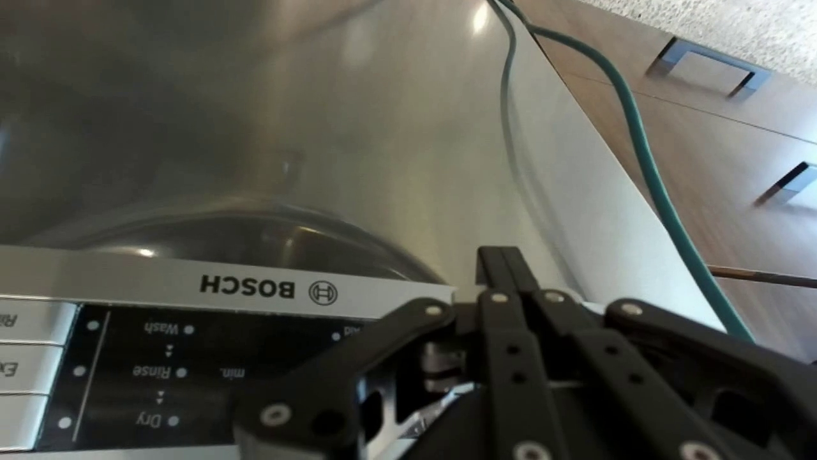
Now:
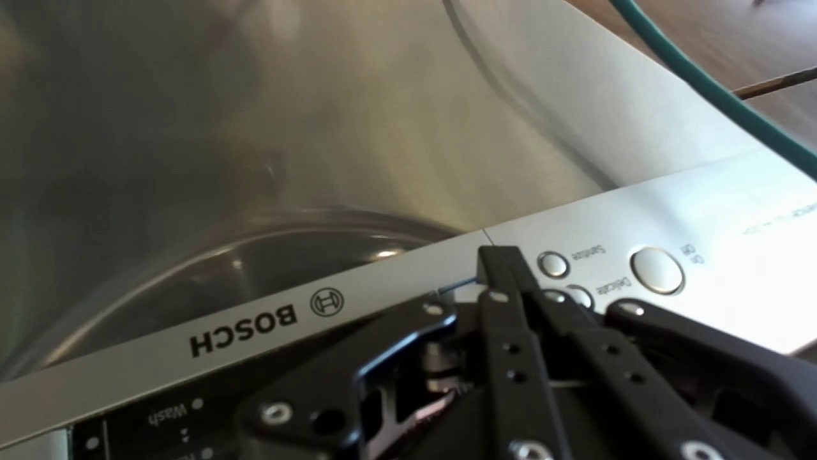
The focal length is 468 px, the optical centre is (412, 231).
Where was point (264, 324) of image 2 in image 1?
[266, 289]
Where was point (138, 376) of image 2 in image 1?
[150, 287]
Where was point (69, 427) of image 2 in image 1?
[79, 304]
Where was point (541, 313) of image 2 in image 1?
on the gripper
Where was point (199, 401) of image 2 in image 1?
[191, 328]
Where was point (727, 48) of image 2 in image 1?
[718, 229]
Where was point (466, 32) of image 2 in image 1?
[510, 127]
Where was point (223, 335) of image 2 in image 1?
[231, 284]
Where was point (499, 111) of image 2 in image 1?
[514, 201]
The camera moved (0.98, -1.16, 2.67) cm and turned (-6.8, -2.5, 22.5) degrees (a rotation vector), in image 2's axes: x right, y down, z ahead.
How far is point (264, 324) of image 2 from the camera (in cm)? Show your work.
In image 1: (266, 289)
Lens distortion: small
Corrected for the turn = (266, 289) rotated by (6.8, 2.5, -22.5) degrees = (311, 280)
Shift in x = 311 - 264 = 47 px
Pixels from centre = 311 - 412 = -101 px
Depth = (focal length * move right - pixels from centre * move ahead) / shift = (468 * 0.98 - (-101) * 2.67) / 47 = (458.64 - (-269.67)) / 47 = 728.31 / 47 = 15.5 cm
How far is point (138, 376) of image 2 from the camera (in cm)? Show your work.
In image 1: (150, 287)
Lens distortion: small
Corrected for the turn = (150, 287) rotated by (6.8, 2.5, -22.5) degrees = (209, 320)
Shift in x = 209 - 138 = 71 px
Pixels from centre = 209 - 412 = -203 px
Depth = (focal length * move right - pixels from centre * move ahead) / shift = (468 * 0.98 - (-203) * 2.67) / 71 = (458.64 - (-542.01)) / 71 = 1000.65 / 71 = 14.1 cm
